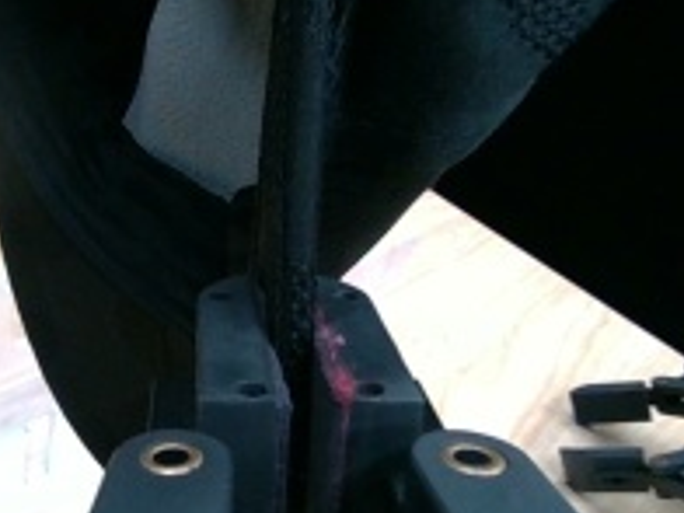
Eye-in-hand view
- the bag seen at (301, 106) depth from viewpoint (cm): 8.7
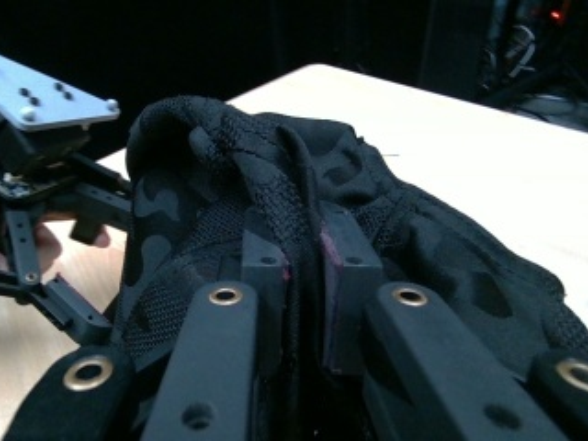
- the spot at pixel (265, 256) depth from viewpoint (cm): 8.3
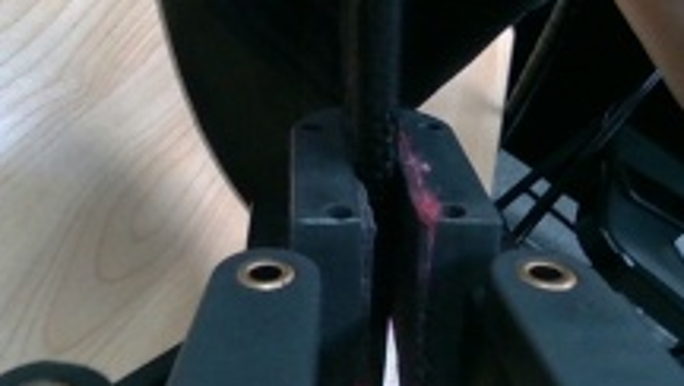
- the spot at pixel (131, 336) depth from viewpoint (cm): 22.2
